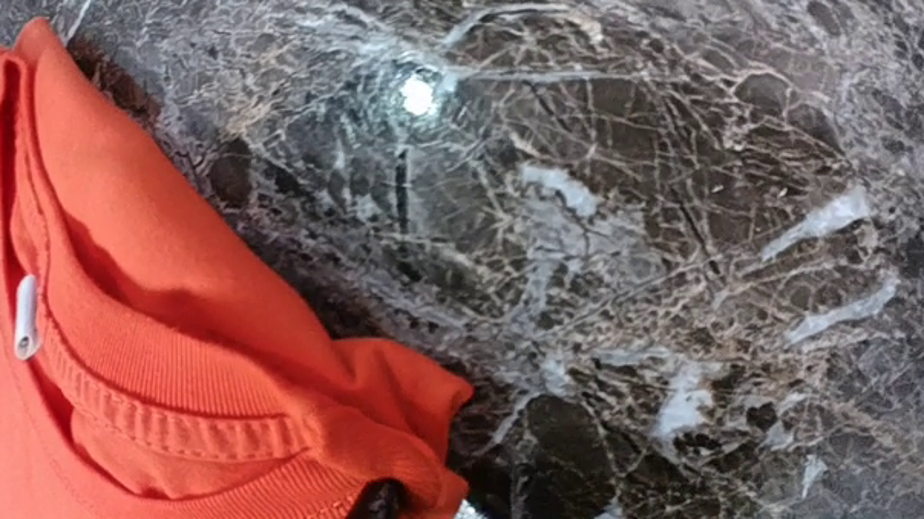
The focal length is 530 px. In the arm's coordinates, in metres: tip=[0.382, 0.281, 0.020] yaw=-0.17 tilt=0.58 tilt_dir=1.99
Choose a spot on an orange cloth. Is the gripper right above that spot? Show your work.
Orange cloth: at (187, 437)
Going straight down, the gripper lands at: (453, 486)
Error right in the image ≈ -0.045 m
Error up in the image ≈ 0.010 m
Image right, in the arm's axes = (cos(yaw), sin(yaw)) = (cos(-0.17), sin(-0.17)) = (0.986, -0.169)
Image up, in the arm's axes = (-sin(yaw), cos(yaw)) = (0.169, 0.986)
Move = error right · image right + error up · image up = -0.045 · (0.986, -0.169) + 0.010 · (0.169, 0.986) = (-0.043, 0.017) m
New position = tip + move = (0.382, 0.281) + (-0.043, 0.017) = (0.339, 0.298) m
Length of the move = √((-0.043)² + 0.017²) = 0.046 m
Lined up (within 0.02 m)? 0.046 ≥ 0.02, so no
